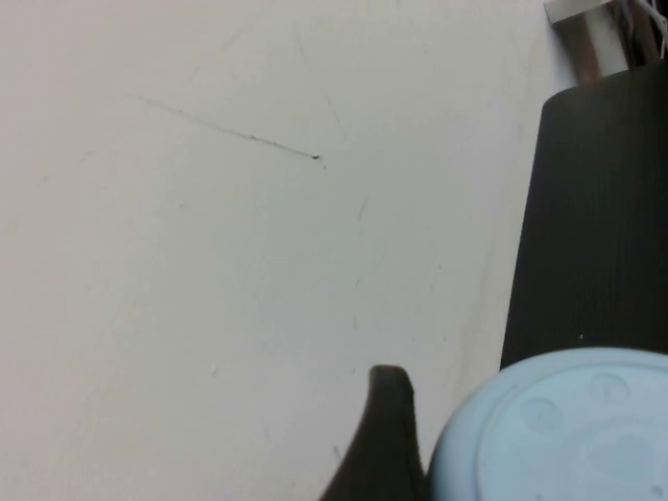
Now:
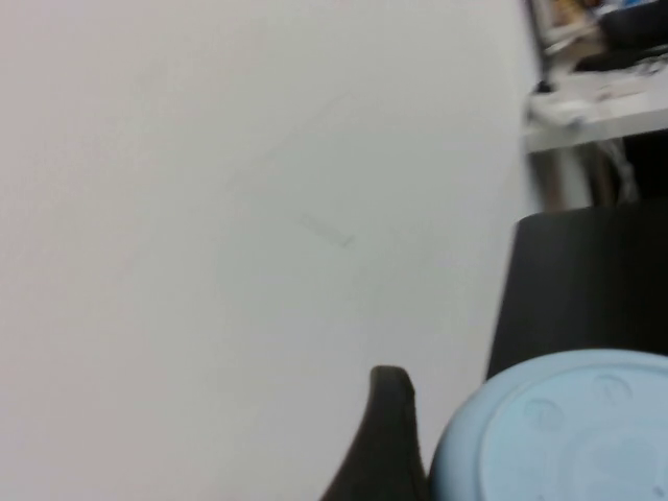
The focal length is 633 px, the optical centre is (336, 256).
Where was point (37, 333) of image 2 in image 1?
out of view
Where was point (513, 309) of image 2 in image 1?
[547, 199]
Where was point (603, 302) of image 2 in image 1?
[645, 173]
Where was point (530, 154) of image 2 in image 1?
[556, 24]
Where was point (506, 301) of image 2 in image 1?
[539, 191]
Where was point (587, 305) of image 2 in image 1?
[627, 180]
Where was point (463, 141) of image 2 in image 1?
[464, 22]
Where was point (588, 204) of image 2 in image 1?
[626, 67]
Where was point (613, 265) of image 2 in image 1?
[653, 131]
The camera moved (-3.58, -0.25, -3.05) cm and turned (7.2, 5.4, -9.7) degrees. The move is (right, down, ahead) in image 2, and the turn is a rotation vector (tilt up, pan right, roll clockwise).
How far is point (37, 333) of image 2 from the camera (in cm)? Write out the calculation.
Same point in image 1: out of view, so can't triangulate
Depth ~ 16.6 cm
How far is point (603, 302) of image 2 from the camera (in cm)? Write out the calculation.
Same point in image 1: (645, 173)
Lens distortion: small
Without the rotation = (645, 173) rotated by (-7.2, -5.4, 9.7) degrees = (576, 300)
Shift in x = 576 - 603 = -27 px
Pixels from centre = 576 - 336 = 240 px
Depth = (focal length * move right - pixels from centre * move ahead) / shift = (633 * (-3.58) - 240 * (-3.05)) / (-27) = (-2266.14 - (-732)) / (-27) = -1534.14 / (-27) = 56.8 cm
